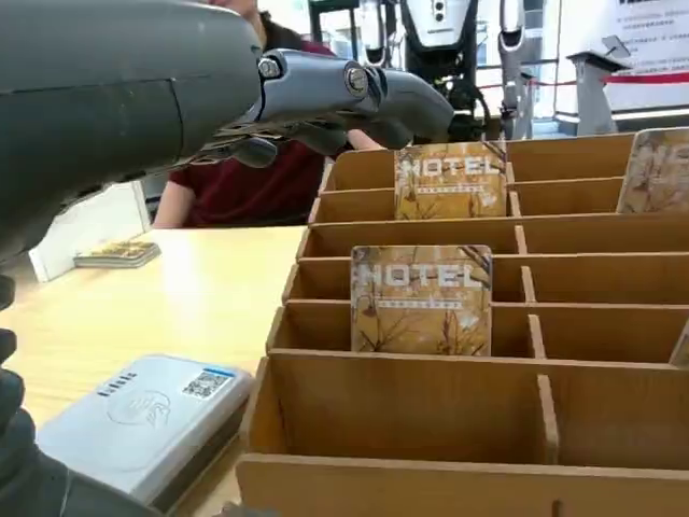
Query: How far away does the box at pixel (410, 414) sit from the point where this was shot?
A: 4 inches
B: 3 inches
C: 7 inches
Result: C: 7 inches
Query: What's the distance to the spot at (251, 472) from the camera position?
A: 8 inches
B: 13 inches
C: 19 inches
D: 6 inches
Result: D: 6 inches
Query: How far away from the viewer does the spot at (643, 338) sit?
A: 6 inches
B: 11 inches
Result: A: 6 inches
